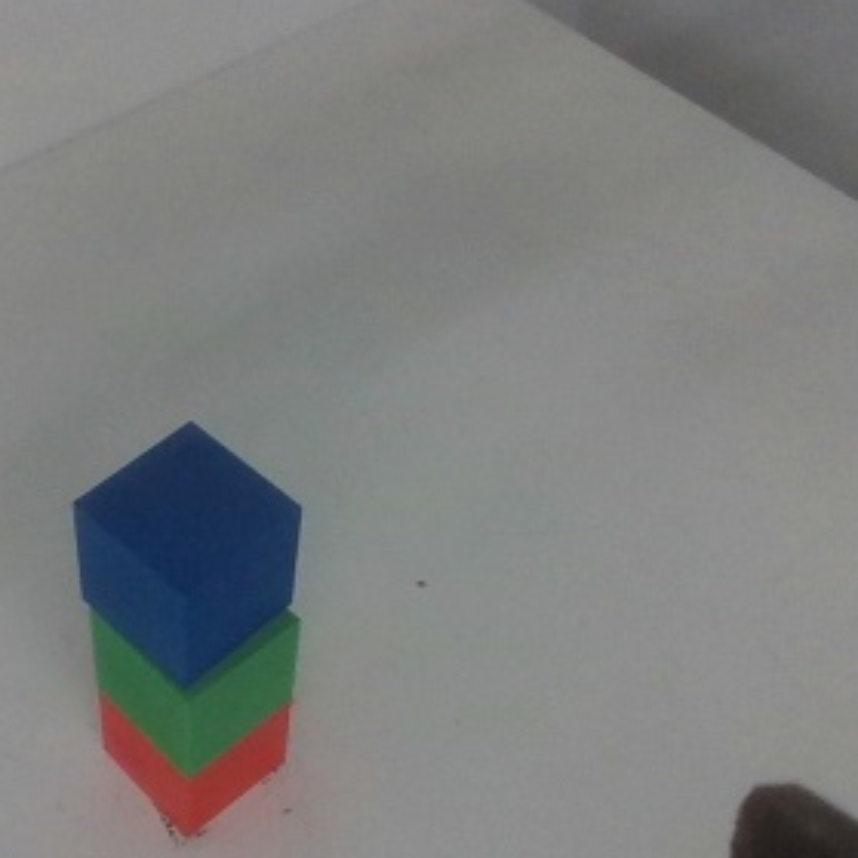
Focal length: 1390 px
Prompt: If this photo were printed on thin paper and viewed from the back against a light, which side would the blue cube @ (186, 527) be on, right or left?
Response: right

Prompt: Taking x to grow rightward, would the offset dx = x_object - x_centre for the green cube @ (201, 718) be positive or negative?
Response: negative

